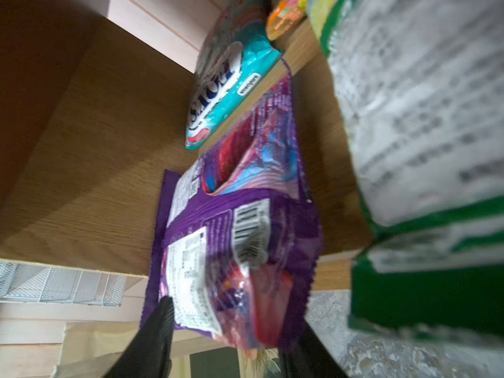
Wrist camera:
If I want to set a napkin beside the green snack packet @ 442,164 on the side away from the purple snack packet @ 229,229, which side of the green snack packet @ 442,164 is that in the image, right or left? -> Right
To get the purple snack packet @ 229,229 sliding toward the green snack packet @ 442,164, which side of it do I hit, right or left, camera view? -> Left
